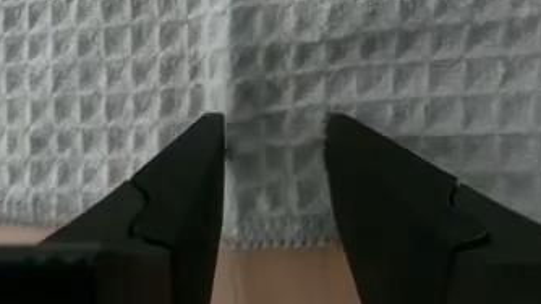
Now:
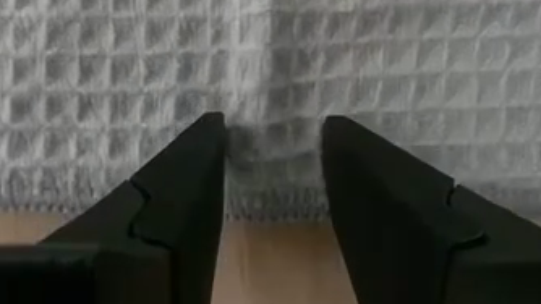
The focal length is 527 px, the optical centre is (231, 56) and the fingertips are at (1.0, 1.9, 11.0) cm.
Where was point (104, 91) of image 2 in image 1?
[102, 126]
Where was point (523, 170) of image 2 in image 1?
[526, 204]
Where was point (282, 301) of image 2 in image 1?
out of view
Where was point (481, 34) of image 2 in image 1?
[468, 55]
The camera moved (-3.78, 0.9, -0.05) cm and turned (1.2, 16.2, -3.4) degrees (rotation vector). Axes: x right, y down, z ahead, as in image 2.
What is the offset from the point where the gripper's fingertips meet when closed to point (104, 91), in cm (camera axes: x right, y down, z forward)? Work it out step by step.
In image 1: (102, 126)
Lens distortion: small
With the camera's turn undone = (102, 126) rotated by (-1.2, -16.2, 3.4) degrees = (-78, 133)
Parallax in x = -78 - 104 = -182 px
Pixels from centre = -78 - 231 = -309 px
Depth = (focal length · move right - pixels from centre · move ahead) / parallax = (527 · (-3.78) - (-309) · (-0.05)) / (-182) = (-1992.06 - 15.45) / (-182) = -2007.51 / (-182) = 11.0 cm
Right of the camera = (x - centre x) · depth / focal length = (104 - 231) · 11.0 / 527 = -2.7 cm
Down from the camera = (y - centre y) · depth / focal length = (91 - 56) · 11.0 / 527 = 0.7 cm
Offset = (right, down, depth) - fingertips = (-2.7, 0.7, 11.0) - (1.0, 1.9, 11.0) = (-3.7, -1.2, 0.0) cm
Between the fingers? maybe
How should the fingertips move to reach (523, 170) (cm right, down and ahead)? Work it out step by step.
In image 1: (526, 204)
Lens distortion: small
With the camera's turn undone = (526, 204) rotated by (-1.2, -16.2, 3.4) degrees = (346, 212)
Parallax in x = 346 - 523 = -177 px
Pixels from centre = 346 - 231 = 115 px
Depth = (focal length · move right - pixels from centre · move ahead) / parallax = (527 · (-3.78) - 115 · (-0.05)) / (-177) = (-1992.06 - (-5.75)) / (-177) = -1986.31 / (-177) = 11.2 cm
Right of the camera = (x - centre x) · depth / focal length = (523 - 231) · 11.2 / 527 = 6.2 cm
Down from the camera = (y - centre y) · depth / focal length = (170 - 56) · 11.2 / 527 = 2.4 cm
Offset = (right, down, depth) - fingertips = (6.2, 2.4, 11.2) - (1.0, 1.9, 11.0) = (5.2, 0.5, 0.2) cm
Between the fingers? no
